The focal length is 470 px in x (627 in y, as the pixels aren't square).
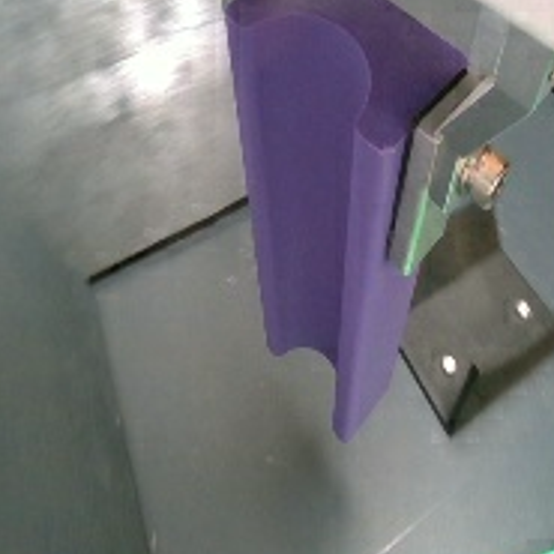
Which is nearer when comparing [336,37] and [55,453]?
[336,37]

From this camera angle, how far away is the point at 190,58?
1.345ft

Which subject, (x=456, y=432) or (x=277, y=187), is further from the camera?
(x=456, y=432)

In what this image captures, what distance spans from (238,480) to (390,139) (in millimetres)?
253

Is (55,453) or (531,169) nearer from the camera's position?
(55,453)

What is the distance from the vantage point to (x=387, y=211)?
0.439 ft

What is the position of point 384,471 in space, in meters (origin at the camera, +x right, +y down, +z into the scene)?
(0.075, 0.101, 0.323)

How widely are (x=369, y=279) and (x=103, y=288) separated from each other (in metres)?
0.306

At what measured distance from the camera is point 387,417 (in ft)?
1.116

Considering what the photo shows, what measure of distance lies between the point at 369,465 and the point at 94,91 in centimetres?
30.9

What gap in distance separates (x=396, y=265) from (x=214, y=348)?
24.7 centimetres

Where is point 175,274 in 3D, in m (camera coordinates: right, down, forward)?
(-0.087, -0.002, 0.408)

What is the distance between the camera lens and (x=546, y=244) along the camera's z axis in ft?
1.317

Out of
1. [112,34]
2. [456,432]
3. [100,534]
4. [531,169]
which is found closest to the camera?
[100,534]

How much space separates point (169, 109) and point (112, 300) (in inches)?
5.19

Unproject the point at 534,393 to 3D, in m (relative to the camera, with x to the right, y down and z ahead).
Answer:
(0.192, 0.066, 0.341)

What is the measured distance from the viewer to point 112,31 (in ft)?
1.280

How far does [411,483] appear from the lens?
1.043ft

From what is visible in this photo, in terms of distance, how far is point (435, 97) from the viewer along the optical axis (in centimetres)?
12.0

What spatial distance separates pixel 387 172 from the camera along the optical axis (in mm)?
121

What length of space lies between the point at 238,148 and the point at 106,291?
14.8 centimetres

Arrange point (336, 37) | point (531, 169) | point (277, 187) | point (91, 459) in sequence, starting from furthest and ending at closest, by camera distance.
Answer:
point (531, 169) > point (91, 459) > point (277, 187) > point (336, 37)

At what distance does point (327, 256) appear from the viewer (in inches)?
8.48
